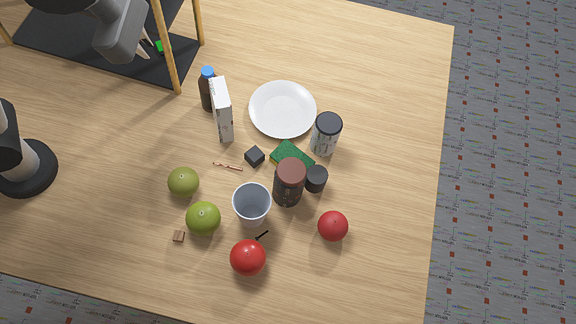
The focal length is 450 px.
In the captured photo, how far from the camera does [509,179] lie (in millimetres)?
2227

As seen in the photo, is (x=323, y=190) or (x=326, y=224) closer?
(x=326, y=224)

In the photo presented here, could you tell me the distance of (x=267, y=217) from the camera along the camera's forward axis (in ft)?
3.542

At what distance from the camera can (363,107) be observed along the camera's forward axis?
1.232m

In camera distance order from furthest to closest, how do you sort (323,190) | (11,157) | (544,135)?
(544,135) > (323,190) > (11,157)

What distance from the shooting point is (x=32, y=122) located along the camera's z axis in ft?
3.733

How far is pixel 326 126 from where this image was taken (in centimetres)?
105.6

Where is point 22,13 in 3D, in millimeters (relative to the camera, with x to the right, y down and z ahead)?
(-748, -419, 1278)

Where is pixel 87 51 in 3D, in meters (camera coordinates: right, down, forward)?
(-0.543, -0.298, 1.228)

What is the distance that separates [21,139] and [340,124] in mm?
706

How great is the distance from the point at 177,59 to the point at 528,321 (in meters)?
1.790

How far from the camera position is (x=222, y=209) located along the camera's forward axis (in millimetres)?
1079

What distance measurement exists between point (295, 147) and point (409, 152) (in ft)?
0.993

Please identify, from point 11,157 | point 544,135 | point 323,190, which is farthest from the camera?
point 544,135

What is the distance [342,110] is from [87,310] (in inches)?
53.19

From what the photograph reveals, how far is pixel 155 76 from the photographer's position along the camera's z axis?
3.973 ft

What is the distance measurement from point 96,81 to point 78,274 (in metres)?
0.507

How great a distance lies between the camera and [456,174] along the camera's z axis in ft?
7.271

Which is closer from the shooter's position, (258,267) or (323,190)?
(258,267)

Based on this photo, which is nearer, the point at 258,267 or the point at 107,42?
the point at 107,42

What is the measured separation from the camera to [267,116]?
1192 millimetres

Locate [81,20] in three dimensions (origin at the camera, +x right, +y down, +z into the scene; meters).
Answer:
(-0.578, -0.395, 1.270)

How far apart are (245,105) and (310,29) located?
32.2 cm
